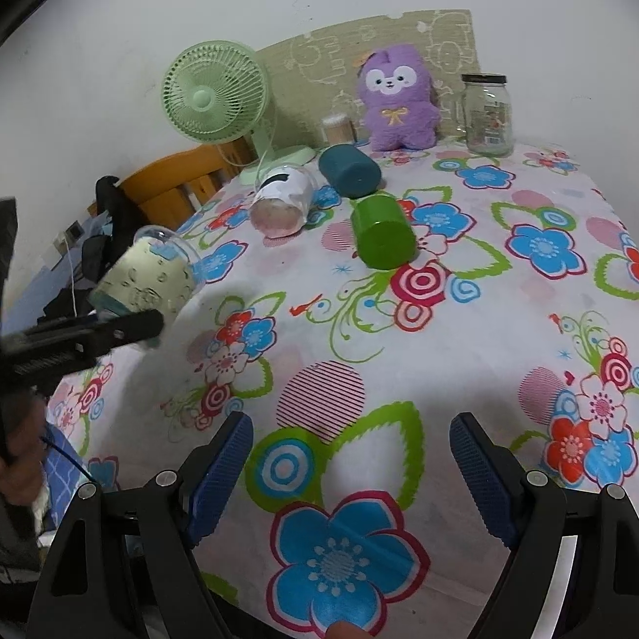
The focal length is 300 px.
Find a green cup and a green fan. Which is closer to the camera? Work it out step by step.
Green cup: pixel (381, 227), depth: about 22.1 cm
Green fan: pixel (220, 98), depth: about 35.0 cm
Depths: 22.1 < 35.0
Answer: green cup
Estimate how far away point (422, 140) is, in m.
0.431
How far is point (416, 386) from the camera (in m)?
0.178
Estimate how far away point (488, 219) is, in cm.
27.0
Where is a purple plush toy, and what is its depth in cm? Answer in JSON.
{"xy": [395, 80], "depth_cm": 37.3}
